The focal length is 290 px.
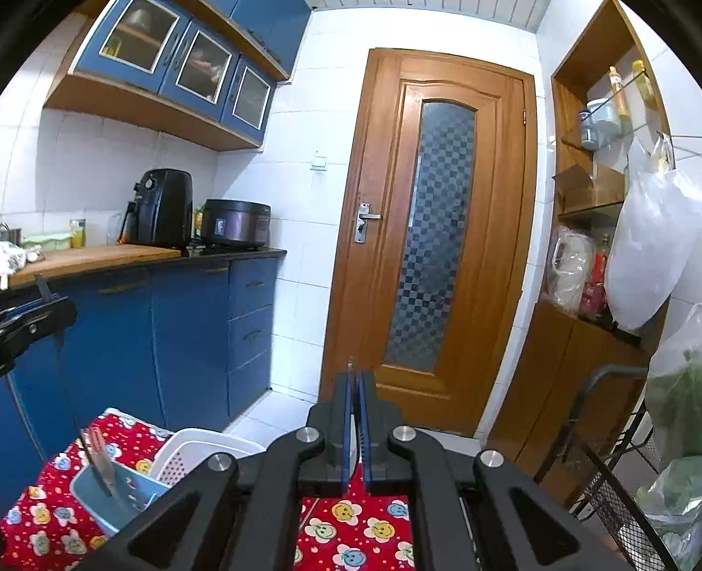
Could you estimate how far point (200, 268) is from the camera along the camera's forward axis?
0.840 m

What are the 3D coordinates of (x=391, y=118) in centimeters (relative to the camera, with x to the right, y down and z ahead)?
(18.8, -78.6, 116.4)

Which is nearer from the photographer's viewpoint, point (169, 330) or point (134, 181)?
point (169, 330)

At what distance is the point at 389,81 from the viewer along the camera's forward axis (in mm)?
1136

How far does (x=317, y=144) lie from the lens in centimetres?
128.2

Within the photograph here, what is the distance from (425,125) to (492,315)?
0.923 m

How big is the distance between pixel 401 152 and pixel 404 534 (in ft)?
4.303

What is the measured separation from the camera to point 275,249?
1353mm

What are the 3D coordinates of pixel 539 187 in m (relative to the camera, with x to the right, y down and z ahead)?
(0.864, -0.471, 1.056)

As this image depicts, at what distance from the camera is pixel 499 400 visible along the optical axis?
1.186 meters

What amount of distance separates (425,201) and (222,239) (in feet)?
2.908

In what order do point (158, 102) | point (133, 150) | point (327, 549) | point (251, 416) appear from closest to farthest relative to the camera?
point (327, 549) → point (158, 102) → point (133, 150) → point (251, 416)

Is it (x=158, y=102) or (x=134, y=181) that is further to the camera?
(x=134, y=181)

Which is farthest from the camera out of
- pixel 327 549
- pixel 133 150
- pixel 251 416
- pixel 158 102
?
pixel 251 416

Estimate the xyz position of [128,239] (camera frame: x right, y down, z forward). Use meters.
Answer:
(-0.790, -0.181, 0.780)

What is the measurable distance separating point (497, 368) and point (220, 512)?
4.611 ft

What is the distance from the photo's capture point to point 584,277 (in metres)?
0.763

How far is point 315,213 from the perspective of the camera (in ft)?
4.366

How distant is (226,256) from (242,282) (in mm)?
191

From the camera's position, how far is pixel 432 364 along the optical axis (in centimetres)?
128.3

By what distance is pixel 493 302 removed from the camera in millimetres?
1176

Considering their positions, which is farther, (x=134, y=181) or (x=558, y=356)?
(x=134, y=181)

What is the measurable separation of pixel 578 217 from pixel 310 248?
1.192 m
